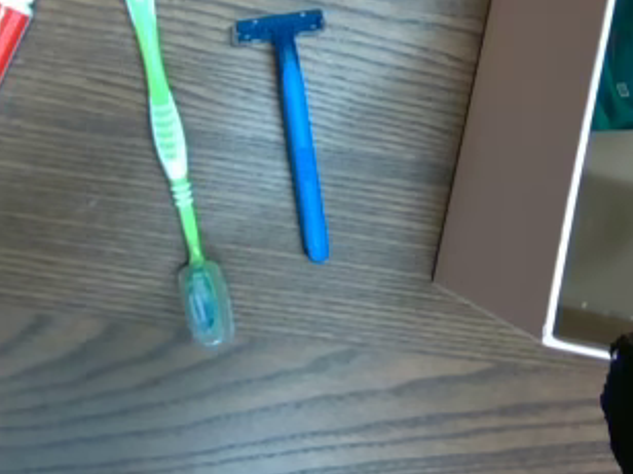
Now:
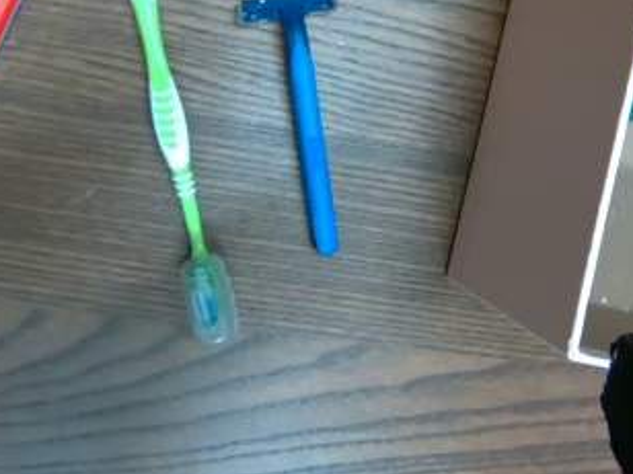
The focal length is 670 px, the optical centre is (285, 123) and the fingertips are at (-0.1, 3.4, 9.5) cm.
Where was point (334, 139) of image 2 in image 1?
[324, 152]
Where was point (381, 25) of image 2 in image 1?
[366, 44]
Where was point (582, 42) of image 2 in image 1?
[550, 54]
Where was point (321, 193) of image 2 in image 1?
[312, 203]
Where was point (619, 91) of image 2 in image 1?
[582, 96]
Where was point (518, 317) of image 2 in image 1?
[504, 318]
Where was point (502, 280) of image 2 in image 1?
[484, 282]
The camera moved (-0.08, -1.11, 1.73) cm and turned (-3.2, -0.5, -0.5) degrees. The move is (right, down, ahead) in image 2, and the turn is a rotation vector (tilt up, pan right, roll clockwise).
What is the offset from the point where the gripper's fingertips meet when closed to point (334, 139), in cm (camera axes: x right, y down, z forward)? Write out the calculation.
In image 1: (324, 152)
Lens distortion: small
Corrected for the turn = (324, 152) rotated by (3.2, 0.5, 0.5) degrees = (330, 115)
Shift in y = 115 - 139 = -24 px
Pixels from centre = 115 - 123 = -8 px
Depth = (focal length * move down - pixels from centre * move ahead) / shift = (670 * (-1.11) - (-8) * 1.73) / (-24) = (-743.7 - (-13.84)) / (-24) = -729.86 / (-24) = 30.4 cm
Right of the camera = (x - centre x) * depth / focal length = (334 - 285) * 30.4 / 670 = 2.2 cm
Down from the camera = (y - centre y) * depth / focal length = (139 - 123) * 30.4 / 670 = 0.7 cm
Offset = (right, down, depth) - fingertips = (2.2, 0.7, 30.4) - (-0.1, 3.4, 9.5) = (2.3, -2.7, 20.9) cm
Would the fingertips close on that exact spot? no
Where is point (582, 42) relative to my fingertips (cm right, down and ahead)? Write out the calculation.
In image 1: (550, 54)
Lens distortion: small
Corrected for the turn = (550, 54) rotated by (3.2, 0.5, 0.5) degrees = (560, 18)
Shift in y = 18 - 42 = -24 px
Pixels from centre = 18 - 123 = -105 px
Depth = (focal length * move down - pixels from centre * move ahead) / shift = (670 * (-1.11) - (-105) * 1.73) / (-24) = (-743.7 - (-181.65)) / (-24) = -562.05 / (-24) = 23.4 cm
Right of the camera = (x - centre x) * depth / focal length = (582 - 285) * 23.4 / 670 = 10.4 cm
Down from the camera = (y - centre y) * depth / focal length = (42 - 123) * 23.4 / 670 = -2.8 cm
Offset = (right, down, depth) - fingertips = (10.4, -2.8, 23.4) - (-0.1, 3.4, 9.5) = (10.5, -6.2, 13.9) cm
Would the fingertips close on that exact spot? no
